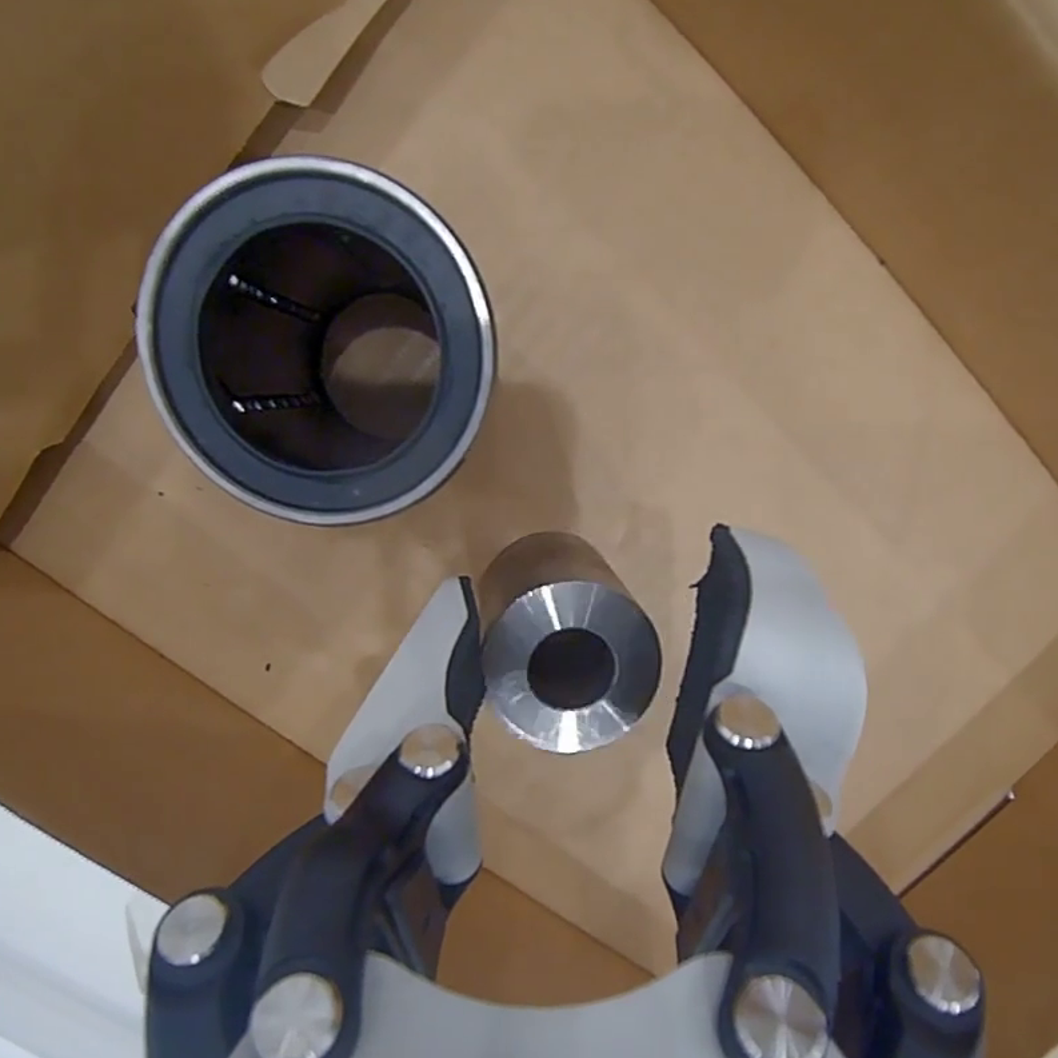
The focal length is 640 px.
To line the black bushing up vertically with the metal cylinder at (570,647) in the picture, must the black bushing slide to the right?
yes
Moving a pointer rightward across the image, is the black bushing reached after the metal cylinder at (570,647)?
no
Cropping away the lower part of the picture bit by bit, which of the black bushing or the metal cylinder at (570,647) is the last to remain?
the black bushing
